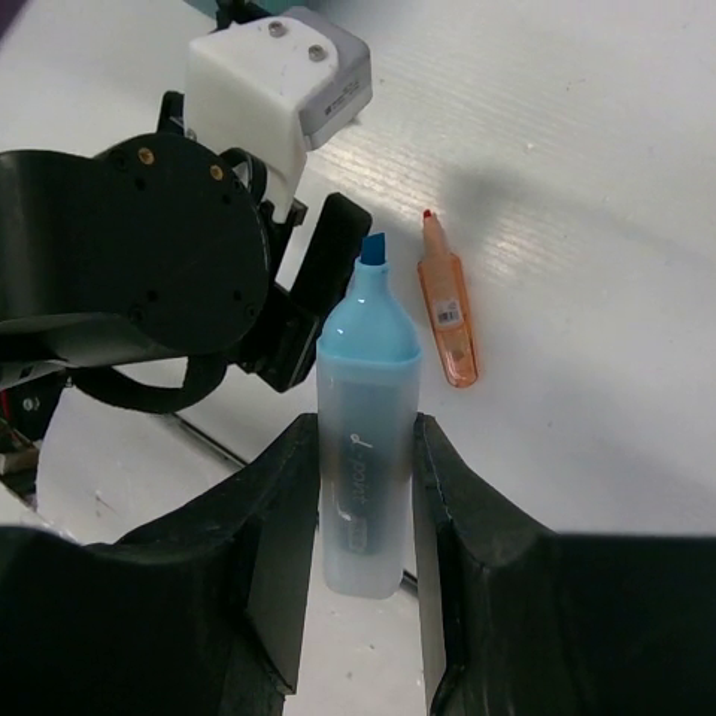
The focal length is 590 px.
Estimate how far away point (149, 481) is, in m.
0.460
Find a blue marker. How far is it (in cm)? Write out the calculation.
Location: (367, 349)
Edges: (319, 416), (415, 416)
Size in the image = 415 − 319 = 96 px
Actual size ≈ 2.3 cm
Depth = focal length × actual size ÷ size in the image = 590 × 2.3 ÷ 96 = 14.1 cm
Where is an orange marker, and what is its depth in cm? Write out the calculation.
Location: (440, 267)
Edges: (428, 210), (463, 387)
Size in the image = √((463 − 428)² + (387 − 210)²) = 180 px
Actual size ≈ 11.4 cm
Depth = focal length × actual size ÷ size in the image = 590 × 11.4 ÷ 180 = 37.4 cm
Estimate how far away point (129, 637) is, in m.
0.047
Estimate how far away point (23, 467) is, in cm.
51.9
